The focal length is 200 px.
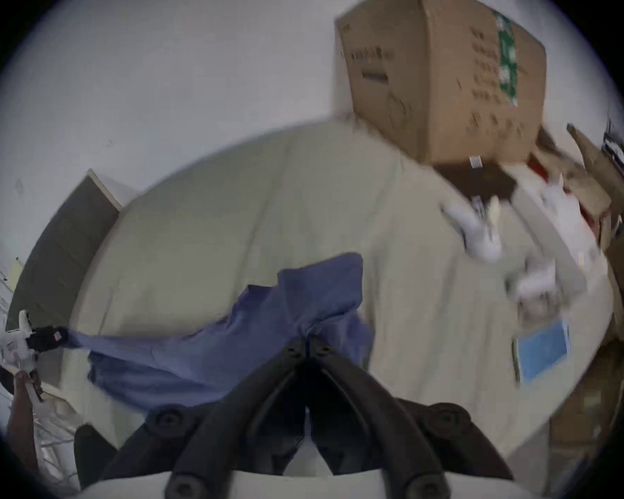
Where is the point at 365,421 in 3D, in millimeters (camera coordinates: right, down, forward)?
(17, 53, 45)

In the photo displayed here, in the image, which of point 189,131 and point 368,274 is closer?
point 368,274

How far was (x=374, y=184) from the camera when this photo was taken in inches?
16.13

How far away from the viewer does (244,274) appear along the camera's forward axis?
1.068 ft

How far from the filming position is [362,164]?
471 millimetres

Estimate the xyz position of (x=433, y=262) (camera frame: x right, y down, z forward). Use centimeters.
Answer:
(18.8, 1.8, 27.0)

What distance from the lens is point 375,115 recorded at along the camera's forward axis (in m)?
0.611

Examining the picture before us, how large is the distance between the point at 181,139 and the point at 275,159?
2.080 feet

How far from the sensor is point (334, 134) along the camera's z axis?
0.642 metres

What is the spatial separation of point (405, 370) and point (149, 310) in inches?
18.66

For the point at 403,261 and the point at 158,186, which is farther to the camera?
the point at 158,186

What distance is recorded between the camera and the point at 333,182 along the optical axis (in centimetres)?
44.0

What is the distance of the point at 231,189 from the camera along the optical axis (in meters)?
0.526

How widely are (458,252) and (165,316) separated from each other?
1.762ft

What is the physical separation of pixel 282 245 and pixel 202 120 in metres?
0.860

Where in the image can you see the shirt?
(260,337)

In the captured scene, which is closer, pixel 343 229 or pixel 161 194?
pixel 343 229

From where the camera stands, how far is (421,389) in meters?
0.172
